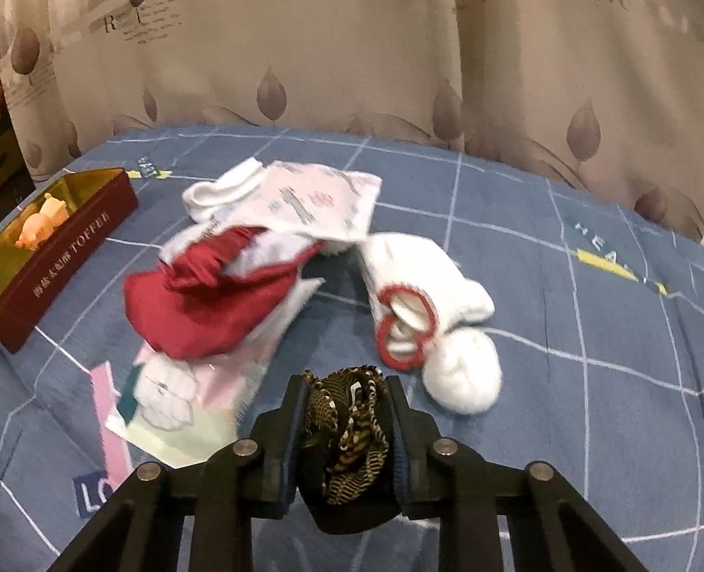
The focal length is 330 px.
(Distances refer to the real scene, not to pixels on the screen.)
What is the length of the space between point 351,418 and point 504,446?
4.23 inches

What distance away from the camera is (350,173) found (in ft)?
0.748

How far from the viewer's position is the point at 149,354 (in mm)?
149

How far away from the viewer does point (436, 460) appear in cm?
7.2

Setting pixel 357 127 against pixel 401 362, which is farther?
pixel 357 127

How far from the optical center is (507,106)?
0.327 metres

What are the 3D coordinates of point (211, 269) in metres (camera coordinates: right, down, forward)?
(-0.053, -0.007, 0.115)

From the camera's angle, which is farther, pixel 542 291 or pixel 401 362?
pixel 542 291

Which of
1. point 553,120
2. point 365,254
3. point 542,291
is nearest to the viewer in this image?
point 365,254

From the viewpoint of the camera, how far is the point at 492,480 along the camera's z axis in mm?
64

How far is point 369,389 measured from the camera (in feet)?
0.354

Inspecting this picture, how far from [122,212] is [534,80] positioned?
50.1cm

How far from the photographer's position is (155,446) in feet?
0.435

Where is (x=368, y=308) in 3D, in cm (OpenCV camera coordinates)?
(1.1, 1.5, 21.4)

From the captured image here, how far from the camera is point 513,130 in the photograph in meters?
0.347

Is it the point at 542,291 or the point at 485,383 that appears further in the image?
the point at 542,291

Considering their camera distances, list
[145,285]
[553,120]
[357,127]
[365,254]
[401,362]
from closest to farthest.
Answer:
[145,285] < [401,362] < [365,254] < [553,120] < [357,127]

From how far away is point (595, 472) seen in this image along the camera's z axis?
0.130 m

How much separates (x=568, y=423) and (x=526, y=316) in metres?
0.083

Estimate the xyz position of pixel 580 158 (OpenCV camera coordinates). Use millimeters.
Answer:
(308, -177, 335)

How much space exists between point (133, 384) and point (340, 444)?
12.4 centimetres

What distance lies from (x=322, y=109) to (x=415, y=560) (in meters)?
0.496

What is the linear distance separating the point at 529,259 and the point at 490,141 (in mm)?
210
